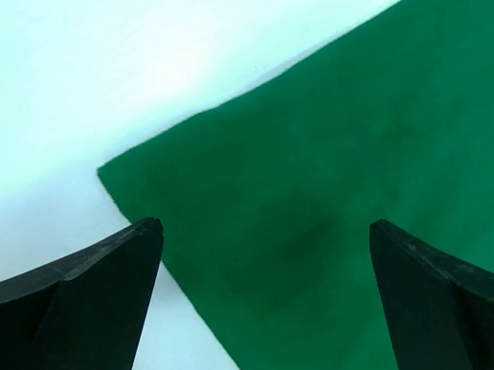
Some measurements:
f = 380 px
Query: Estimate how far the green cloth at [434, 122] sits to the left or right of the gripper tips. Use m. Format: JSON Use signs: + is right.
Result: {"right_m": 0.075}
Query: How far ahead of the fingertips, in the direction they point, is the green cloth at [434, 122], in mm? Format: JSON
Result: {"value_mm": 44}
